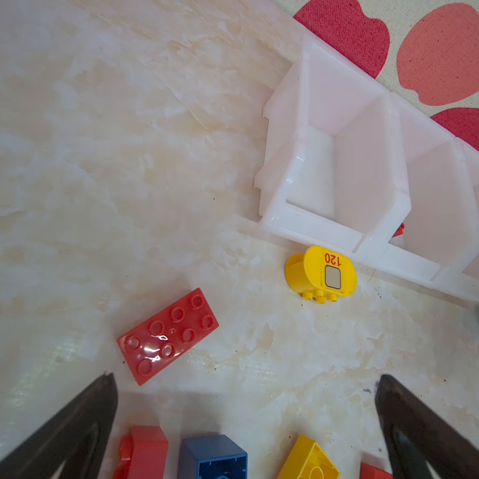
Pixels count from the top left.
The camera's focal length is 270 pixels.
Suppose a check flags an error unless the rounded yellow lego at pixel (321, 276) sits left of the gripper from the camera's view. Would the check pass?
=> no
Putting the rounded yellow lego at pixel (321, 276) into the spot the blue lego at pixel (212, 458) currently occupies means moving it which way in the image, left or right?
=> left
If you crop this photo from the top edge downward, is the rounded yellow lego at pixel (321, 276) the last of the two to be cut away, compared with the blue lego at pixel (212, 458)?
=> no
A laser rangefinder at the camera fires one pulse that strikes both the rounded yellow lego at pixel (321, 276) and the blue lego at pixel (212, 458). Does the reflection off the rounded yellow lego at pixel (321, 276) come back earlier?
=> no
If the picture were mirrored top-to-bottom, would the rounded yellow lego at pixel (321, 276) then sit nearer the bottom edge than the blue lego at pixel (212, 458)?
=> yes
